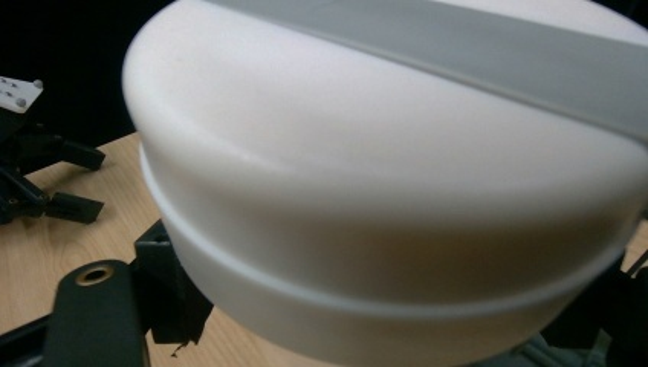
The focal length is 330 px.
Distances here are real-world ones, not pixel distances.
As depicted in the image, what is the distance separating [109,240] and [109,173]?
0.373 feet

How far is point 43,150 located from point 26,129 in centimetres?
2.5

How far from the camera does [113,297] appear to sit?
0.203 ft

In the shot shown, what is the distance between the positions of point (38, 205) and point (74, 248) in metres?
0.05

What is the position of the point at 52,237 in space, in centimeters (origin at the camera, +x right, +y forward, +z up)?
(-25.3, 30.8, -5.0)

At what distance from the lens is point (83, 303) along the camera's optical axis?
0.06m

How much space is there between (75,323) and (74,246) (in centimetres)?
30.6

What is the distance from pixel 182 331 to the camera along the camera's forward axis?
0.08 meters

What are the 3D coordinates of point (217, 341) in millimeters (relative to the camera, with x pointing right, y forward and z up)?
(-72, 228, -109)

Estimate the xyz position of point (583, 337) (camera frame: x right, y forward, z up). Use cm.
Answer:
(6.0, 7.6, -3.5)

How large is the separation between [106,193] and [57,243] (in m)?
0.07

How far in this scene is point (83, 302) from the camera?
6.1 cm

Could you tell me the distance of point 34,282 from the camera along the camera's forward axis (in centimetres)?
27.3

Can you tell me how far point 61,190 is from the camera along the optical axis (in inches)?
14.28

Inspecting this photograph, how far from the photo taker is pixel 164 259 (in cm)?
7.3

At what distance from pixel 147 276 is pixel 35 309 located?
10.54 inches

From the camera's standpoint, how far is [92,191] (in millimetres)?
358

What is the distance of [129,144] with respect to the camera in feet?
1.40
